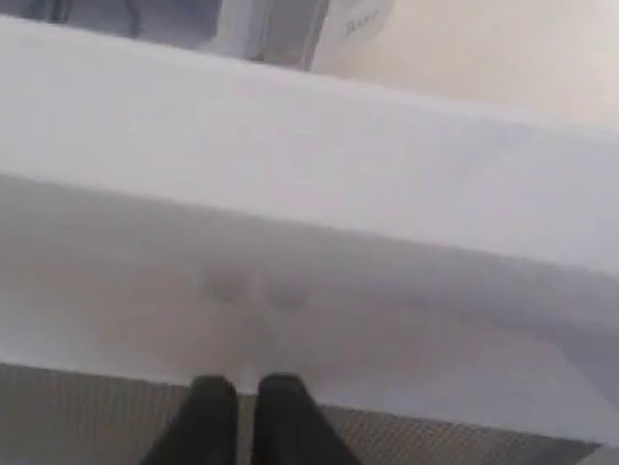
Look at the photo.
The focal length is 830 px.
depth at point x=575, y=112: 52.2 cm.
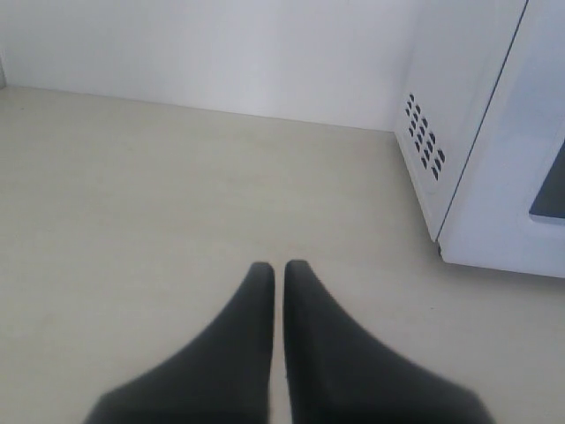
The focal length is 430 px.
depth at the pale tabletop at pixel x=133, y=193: 47.5 cm.
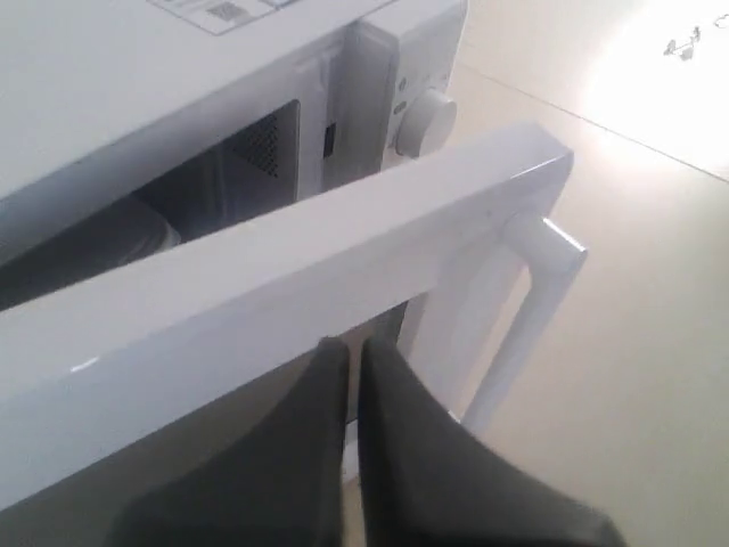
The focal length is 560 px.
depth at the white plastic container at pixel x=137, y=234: 34.6 cm.
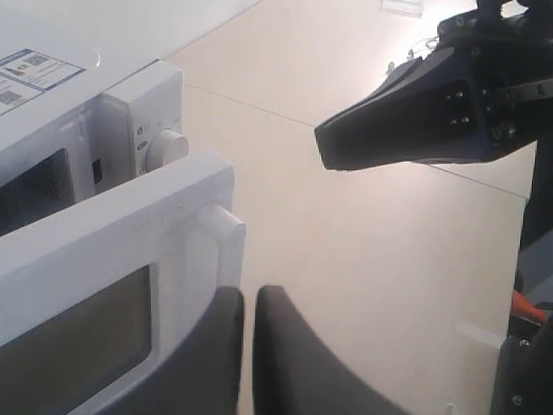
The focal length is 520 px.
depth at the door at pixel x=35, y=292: 28.9 cm.
